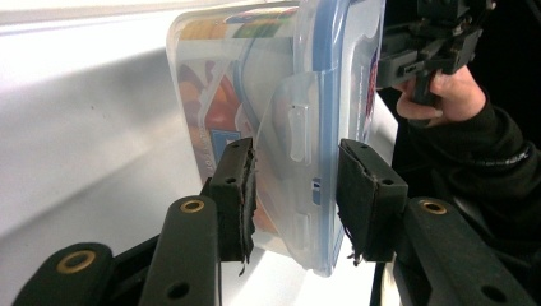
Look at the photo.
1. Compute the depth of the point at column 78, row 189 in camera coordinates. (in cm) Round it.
Around 12 cm.
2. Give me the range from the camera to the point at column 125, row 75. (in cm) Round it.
It's about 16 cm away.
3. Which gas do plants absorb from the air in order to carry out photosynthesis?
Plants absorb carbon dioxide from the air in order to carry out photosynthesis.
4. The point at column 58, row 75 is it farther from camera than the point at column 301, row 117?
Yes.
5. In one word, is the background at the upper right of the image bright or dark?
Dark.
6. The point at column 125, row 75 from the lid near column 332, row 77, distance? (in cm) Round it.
~13 cm
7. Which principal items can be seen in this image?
The image shows a clear plastic container with a blue-edged lid, black gripper jaws, a white surface, and a person's hand holding a black device.
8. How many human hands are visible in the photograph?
One human hand is visible in the photograph.
